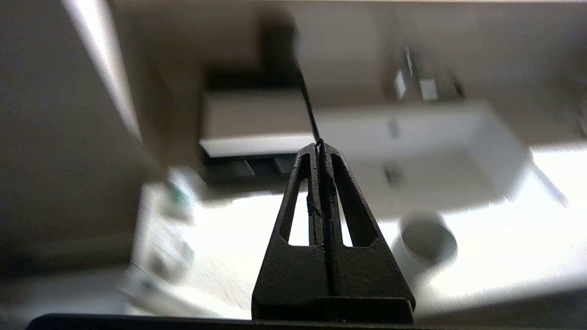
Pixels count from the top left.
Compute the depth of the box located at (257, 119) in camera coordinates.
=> 57.4 centimetres
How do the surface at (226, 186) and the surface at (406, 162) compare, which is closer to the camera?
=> the surface at (226, 186)
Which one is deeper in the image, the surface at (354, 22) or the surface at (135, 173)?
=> the surface at (354, 22)
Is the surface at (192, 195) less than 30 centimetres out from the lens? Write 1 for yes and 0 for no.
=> 0
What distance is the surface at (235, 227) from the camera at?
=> 49.8 centimetres
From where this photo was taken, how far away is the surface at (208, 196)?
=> 53.3 centimetres
